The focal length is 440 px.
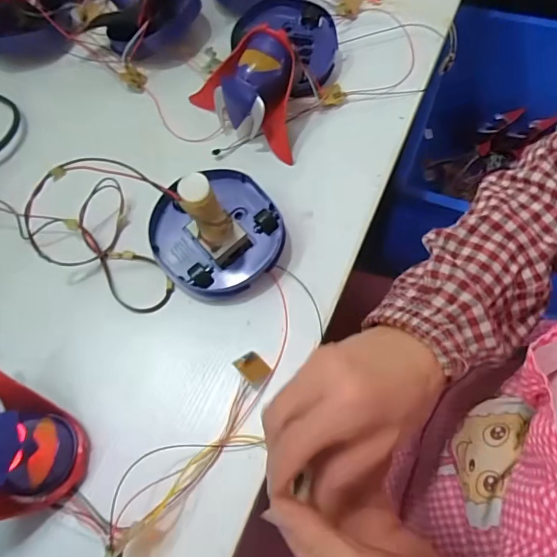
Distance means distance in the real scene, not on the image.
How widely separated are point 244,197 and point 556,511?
0.970 feet

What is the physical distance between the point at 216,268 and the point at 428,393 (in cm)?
19.0

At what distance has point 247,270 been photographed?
0.36 metres

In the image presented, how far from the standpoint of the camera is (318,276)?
37.1 cm

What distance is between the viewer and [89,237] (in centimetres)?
38.2

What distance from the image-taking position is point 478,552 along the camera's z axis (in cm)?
29.4

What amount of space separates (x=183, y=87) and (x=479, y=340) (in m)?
0.39

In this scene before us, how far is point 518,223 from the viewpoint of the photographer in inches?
11.45

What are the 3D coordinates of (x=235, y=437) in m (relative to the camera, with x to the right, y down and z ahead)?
(-0.031, 0.115, 0.317)

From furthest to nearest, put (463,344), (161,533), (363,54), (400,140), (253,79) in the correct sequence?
(363,54) > (400,140) > (253,79) > (161,533) > (463,344)

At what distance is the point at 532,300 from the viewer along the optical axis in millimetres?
301

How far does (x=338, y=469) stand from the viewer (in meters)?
0.24

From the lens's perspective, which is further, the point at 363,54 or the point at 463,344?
the point at 363,54

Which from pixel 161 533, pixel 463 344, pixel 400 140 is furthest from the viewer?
pixel 400 140

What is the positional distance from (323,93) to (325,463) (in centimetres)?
35.7

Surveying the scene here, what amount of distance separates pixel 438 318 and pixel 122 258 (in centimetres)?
26.4

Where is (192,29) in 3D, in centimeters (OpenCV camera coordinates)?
(-9.5, -27.7, 48.6)

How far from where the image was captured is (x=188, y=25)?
481 millimetres

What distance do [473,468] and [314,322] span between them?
0.503ft

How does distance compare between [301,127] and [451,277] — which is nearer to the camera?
[451,277]

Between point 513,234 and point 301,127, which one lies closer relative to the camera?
point 513,234

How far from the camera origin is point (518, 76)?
75.1 centimetres

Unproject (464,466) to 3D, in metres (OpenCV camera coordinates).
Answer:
(0.134, 0.136, 0.315)
